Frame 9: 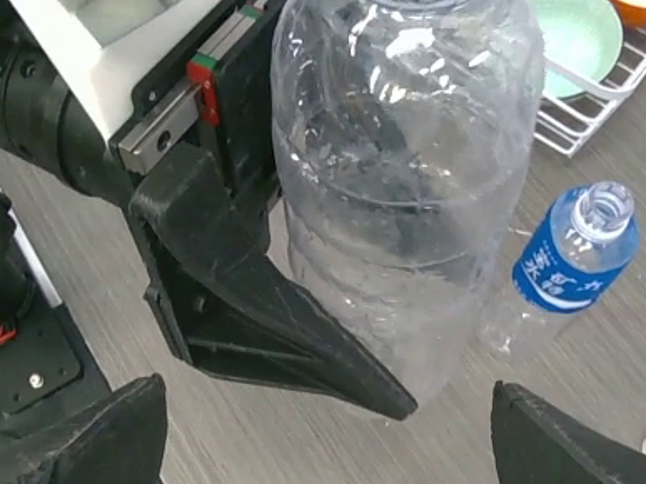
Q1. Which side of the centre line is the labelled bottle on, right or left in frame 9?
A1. right

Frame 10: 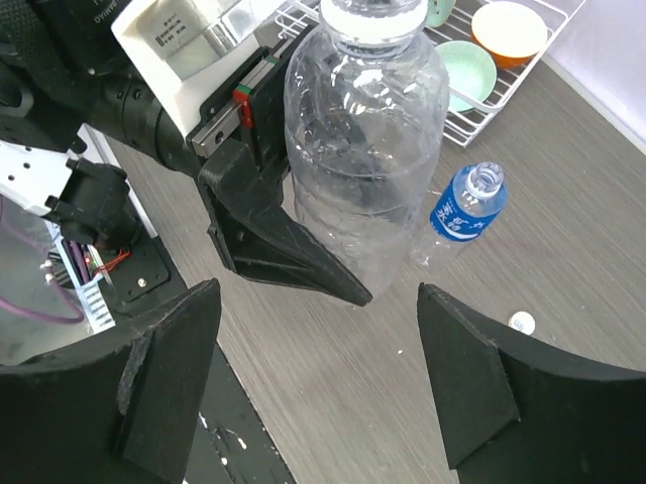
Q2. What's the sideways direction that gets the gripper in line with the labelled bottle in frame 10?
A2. right

